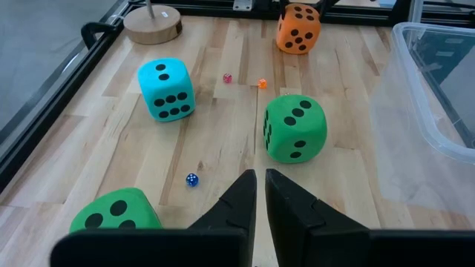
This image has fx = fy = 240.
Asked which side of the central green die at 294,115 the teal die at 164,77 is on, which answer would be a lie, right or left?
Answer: right
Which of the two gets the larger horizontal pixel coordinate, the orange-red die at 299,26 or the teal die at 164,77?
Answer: the orange-red die
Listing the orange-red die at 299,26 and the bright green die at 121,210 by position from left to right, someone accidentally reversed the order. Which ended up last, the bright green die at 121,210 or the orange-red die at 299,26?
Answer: the bright green die
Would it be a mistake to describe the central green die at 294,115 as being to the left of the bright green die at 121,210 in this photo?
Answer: yes
